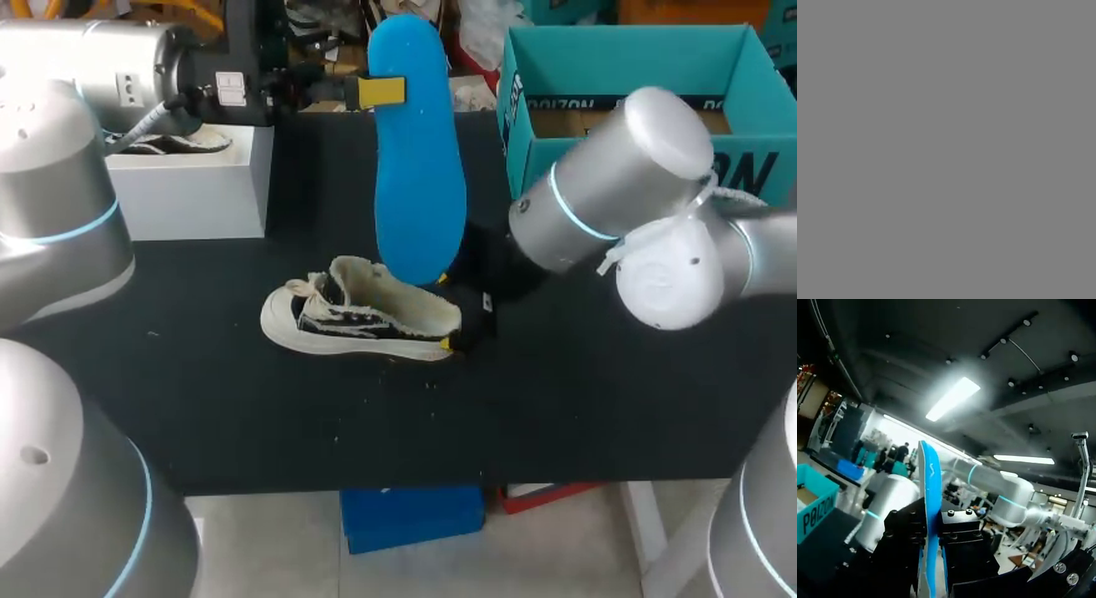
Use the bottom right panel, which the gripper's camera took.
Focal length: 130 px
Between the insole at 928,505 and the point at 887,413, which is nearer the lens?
The insole at 928,505 is the nearer one.
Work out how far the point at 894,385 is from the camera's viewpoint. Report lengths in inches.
Somewhere near 132.9 inches.
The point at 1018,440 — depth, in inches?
Approximately 136.4 inches.
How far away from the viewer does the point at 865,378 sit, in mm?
The point at 865,378 sits about 3229 millimeters away.
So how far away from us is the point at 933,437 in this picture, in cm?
Around 484.5 centimeters.
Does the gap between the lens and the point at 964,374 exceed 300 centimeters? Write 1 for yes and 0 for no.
0
